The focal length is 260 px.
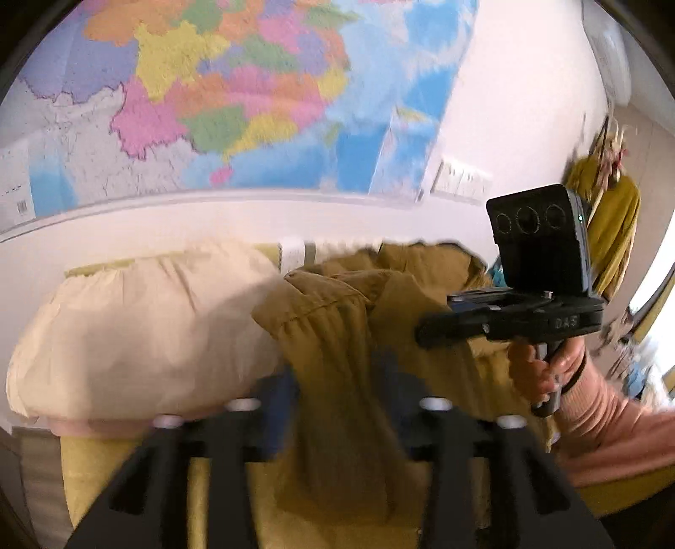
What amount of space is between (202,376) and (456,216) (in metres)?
0.690

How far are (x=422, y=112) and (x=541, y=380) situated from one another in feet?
1.619

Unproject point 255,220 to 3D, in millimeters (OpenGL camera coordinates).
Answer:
(-151, 123, -443)

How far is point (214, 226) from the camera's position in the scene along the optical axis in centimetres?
41.4

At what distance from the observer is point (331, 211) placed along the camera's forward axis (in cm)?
49.7

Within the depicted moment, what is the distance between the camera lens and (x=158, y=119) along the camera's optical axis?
0.256m

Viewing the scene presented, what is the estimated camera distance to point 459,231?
0.701m

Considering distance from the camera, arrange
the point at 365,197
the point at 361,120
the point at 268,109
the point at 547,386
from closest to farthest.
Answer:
the point at 547,386 → the point at 268,109 → the point at 361,120 → the point at 365,197

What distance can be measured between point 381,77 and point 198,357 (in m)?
0.504

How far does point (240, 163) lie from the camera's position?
14.41 inches

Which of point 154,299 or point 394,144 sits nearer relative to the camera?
point 154,299

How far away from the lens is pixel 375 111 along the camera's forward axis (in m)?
0.383

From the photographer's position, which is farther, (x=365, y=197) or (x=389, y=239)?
(x=389, y=239)

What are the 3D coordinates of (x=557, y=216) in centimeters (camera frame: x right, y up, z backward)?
(14.9, 4.9, -12.6)

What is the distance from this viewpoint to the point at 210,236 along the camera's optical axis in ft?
1.382

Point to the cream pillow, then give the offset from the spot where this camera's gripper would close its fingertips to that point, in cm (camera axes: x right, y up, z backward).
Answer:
(139, 330), offset (-22.3, -1.1, -9.6)

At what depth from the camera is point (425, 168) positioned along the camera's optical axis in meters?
0.511

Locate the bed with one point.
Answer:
(106,473)

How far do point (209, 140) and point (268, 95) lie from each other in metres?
0.114
